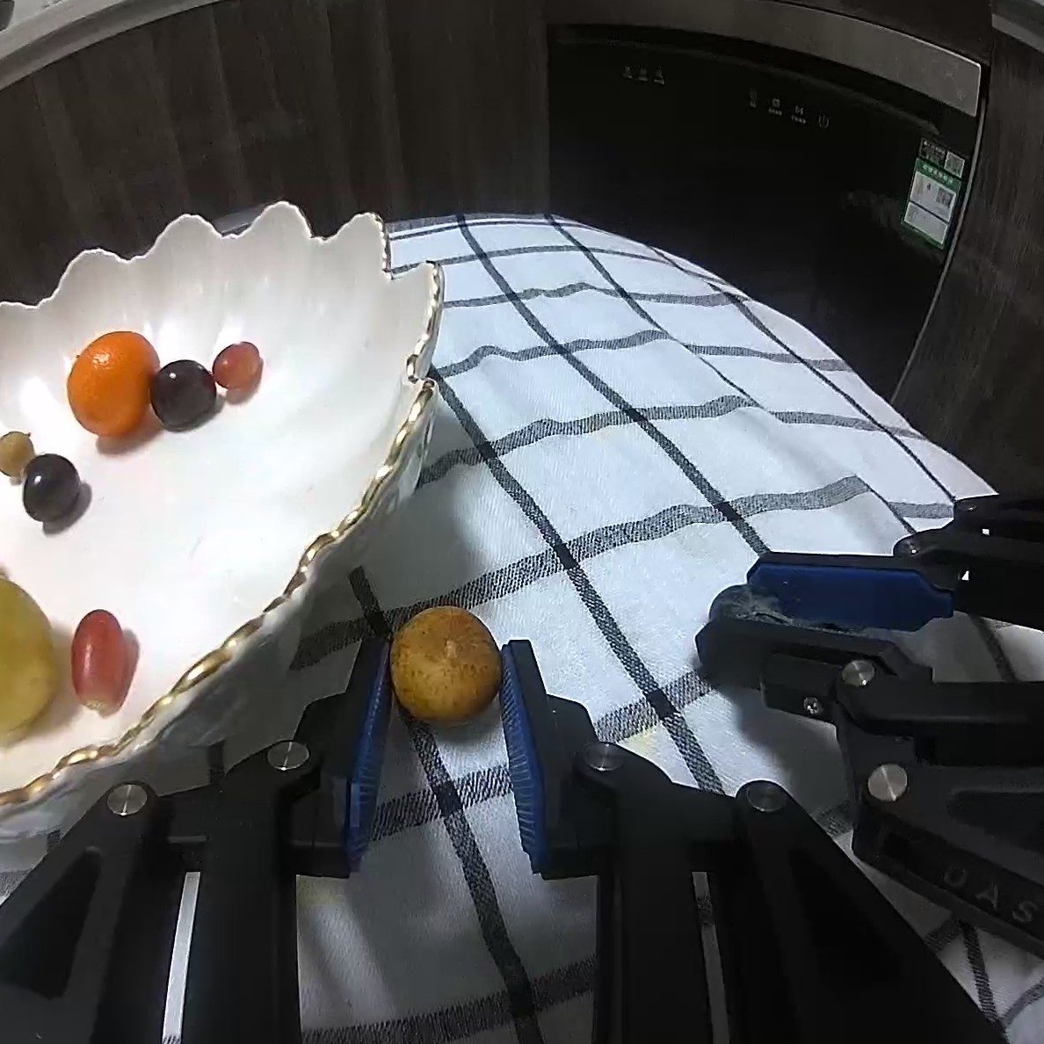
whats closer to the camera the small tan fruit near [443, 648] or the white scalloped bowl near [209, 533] small tan fruit
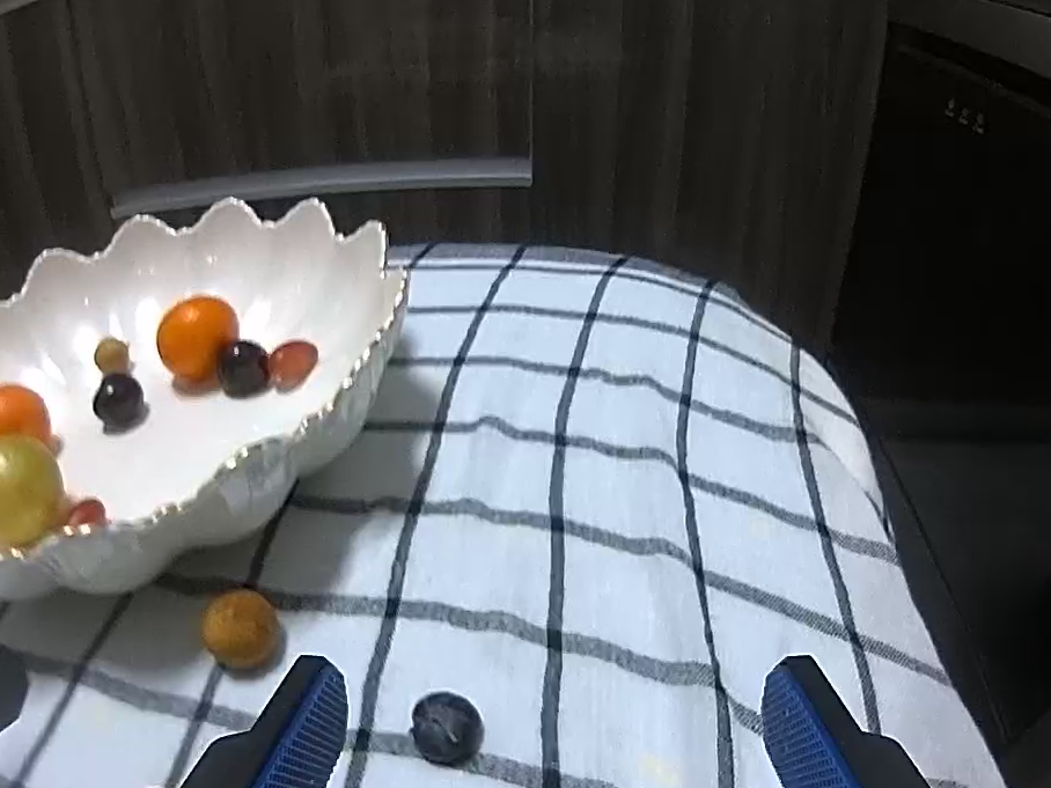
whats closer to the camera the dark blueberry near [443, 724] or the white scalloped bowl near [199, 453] dark blueberry
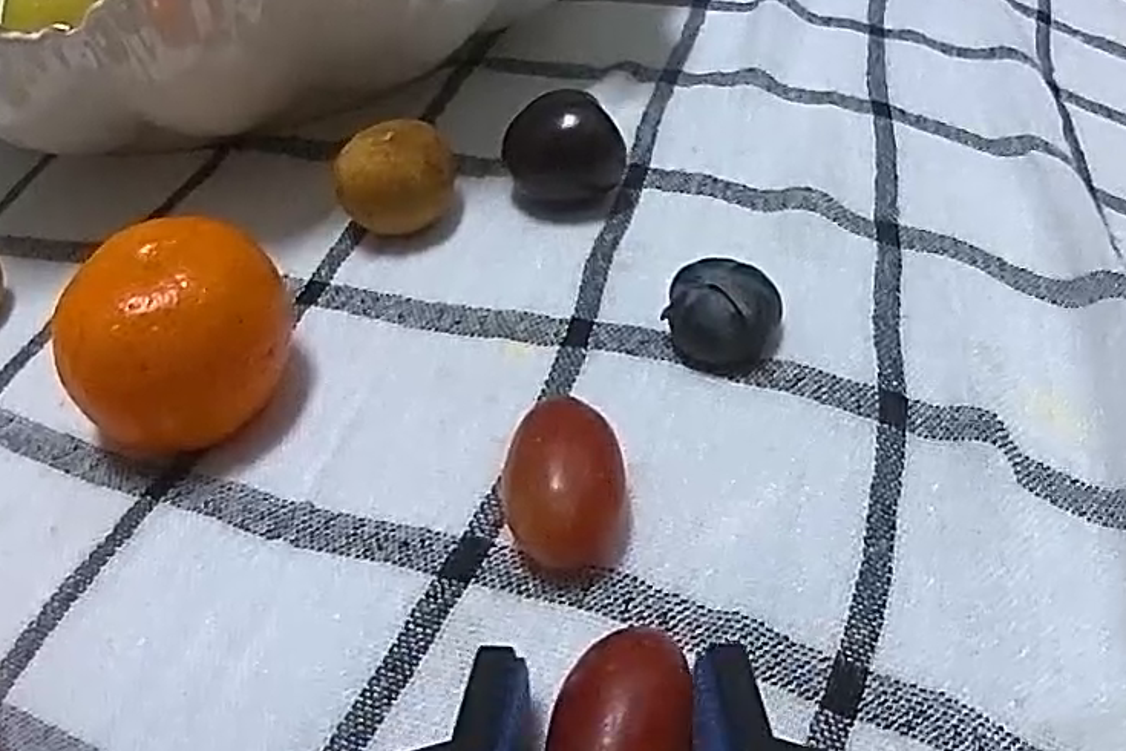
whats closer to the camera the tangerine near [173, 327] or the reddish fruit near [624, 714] reddish fruit
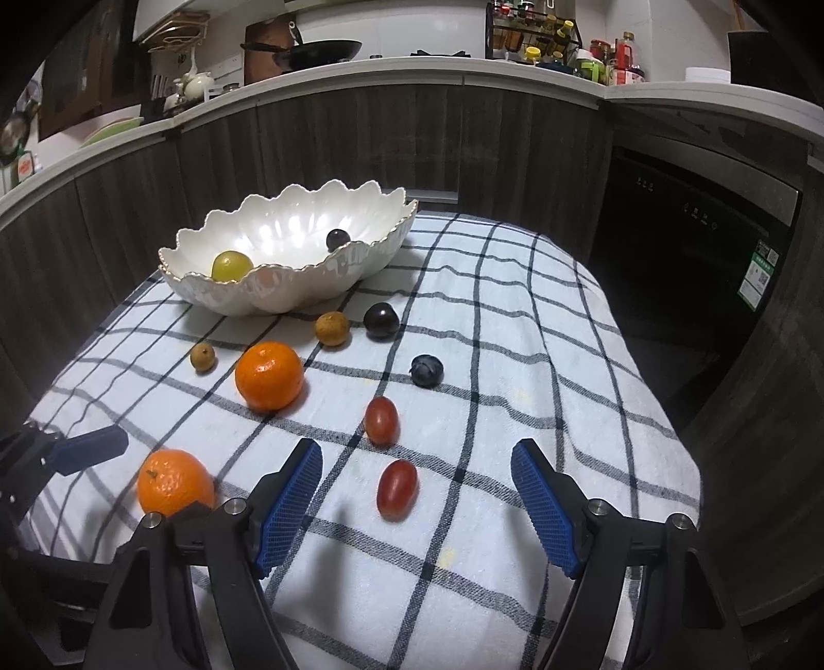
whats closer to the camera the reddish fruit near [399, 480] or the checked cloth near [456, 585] checked cloth
